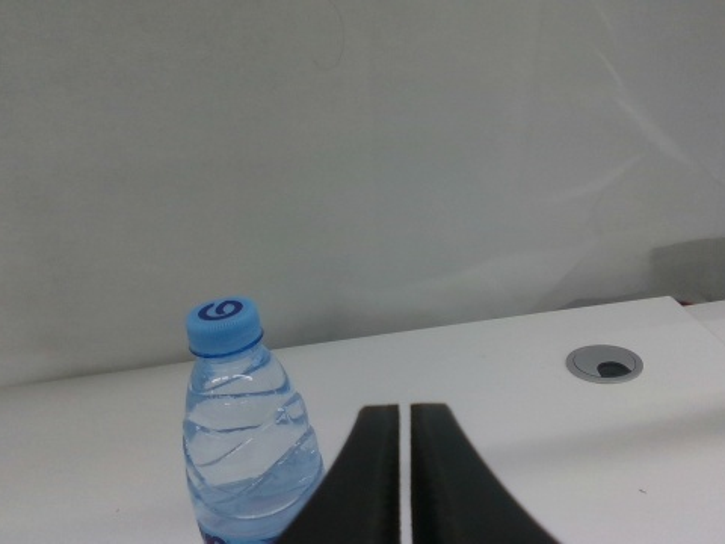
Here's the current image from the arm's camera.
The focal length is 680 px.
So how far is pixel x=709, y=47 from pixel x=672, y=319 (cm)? 23
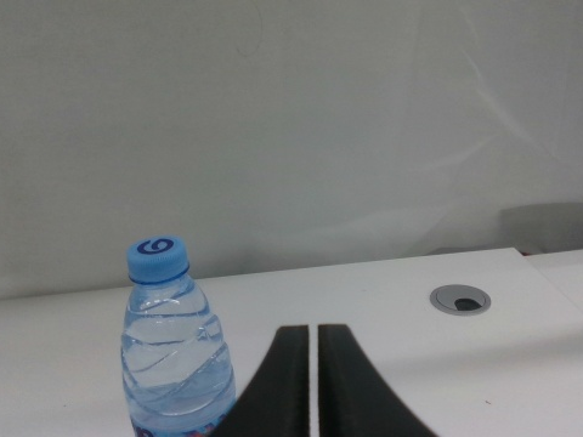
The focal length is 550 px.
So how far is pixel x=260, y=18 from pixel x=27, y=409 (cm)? 40
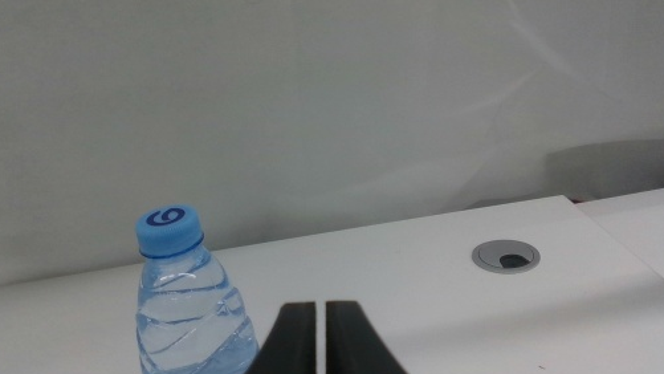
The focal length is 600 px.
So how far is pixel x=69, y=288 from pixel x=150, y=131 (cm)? 18
